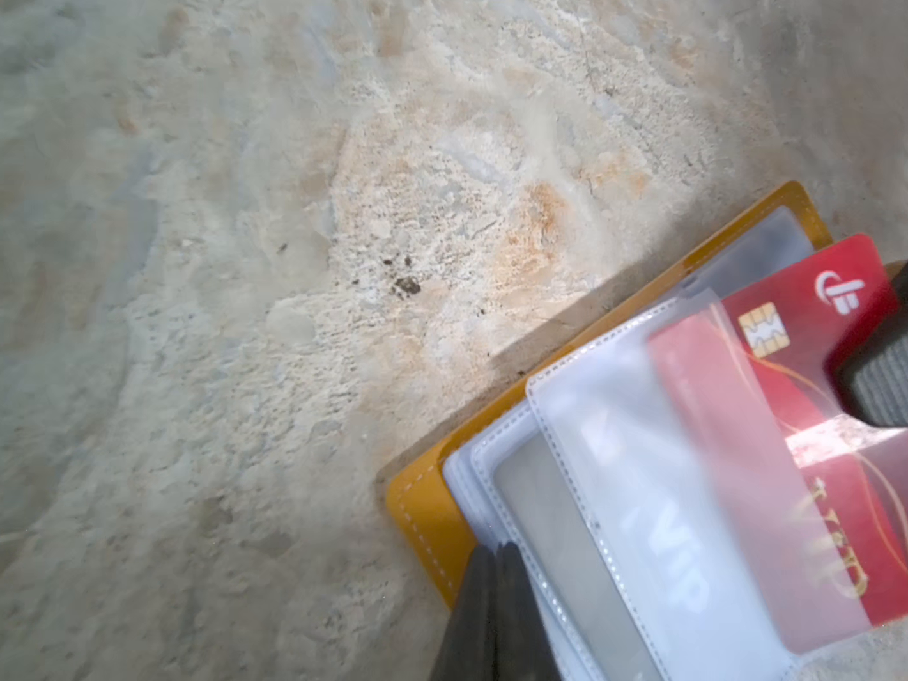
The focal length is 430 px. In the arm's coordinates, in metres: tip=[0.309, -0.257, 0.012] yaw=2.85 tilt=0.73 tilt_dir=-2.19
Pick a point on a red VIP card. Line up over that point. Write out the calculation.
Red VIP card: pixel (905, 546)
Where the gripper would land: (479, 559)
Error right in the image ≈ 0.092 m
Error up in the image ≈ 0.003 m
Image right, in the arm's axes = (cos(yaw), sin(yaw)) = (cos(2.85), sin(2.85)) = (-0.958, 0.287)
Image up, in the arm's axes = (-sin(yaw), cos(yaw)) = (-0.287, -0.958)
Move = error right × image right + error up × image up = 0.092 × (-0.958, 0.287) + 0.003 × (-0.287, -0.958) = (-0.089, 0.024) m
Target = tip + move = (0.309, -0.257) + (-0.089, 0.024) = (0.220, -0.233) m
Length of the move = √((-0.089)² + 0.024²) = 0.092 m
Already lined up (within 0.02 m)? 0.092 ≥ 0.02, so no
